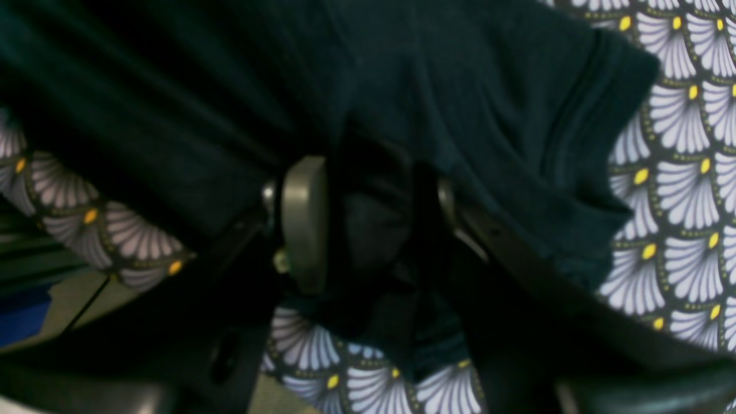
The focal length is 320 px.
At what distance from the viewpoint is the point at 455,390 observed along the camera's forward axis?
12.1 centimetres

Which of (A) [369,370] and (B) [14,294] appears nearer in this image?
(A) [369,370]

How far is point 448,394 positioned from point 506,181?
0.084 metres

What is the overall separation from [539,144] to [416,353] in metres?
0.080

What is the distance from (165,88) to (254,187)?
0.043 metres

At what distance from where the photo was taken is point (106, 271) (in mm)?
122

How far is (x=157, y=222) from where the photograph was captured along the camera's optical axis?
0.385 ft

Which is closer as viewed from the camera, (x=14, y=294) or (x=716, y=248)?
(x=716, y=248)

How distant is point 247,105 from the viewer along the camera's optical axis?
0.102 m

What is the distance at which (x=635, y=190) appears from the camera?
11.7cm

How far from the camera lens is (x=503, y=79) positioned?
0.326 feet

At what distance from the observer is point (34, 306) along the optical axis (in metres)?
0.267

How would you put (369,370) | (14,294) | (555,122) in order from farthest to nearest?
1. (14,294)
2. (369,370)
3. (555,122)

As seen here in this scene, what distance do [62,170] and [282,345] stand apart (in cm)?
11.0

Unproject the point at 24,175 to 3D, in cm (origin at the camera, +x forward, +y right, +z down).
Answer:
(12.1, -13.5, -1.3)

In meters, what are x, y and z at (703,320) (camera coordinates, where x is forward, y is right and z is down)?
(0.118, 0.128, 0.043)

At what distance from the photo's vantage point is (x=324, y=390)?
4.87 inches

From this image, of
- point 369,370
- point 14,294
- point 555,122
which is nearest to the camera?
point 555,122

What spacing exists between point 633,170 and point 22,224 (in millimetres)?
408

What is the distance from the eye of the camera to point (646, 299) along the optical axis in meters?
0.120

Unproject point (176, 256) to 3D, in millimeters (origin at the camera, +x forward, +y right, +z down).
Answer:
(120, -73, 19)

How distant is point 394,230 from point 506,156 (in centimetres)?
4.3
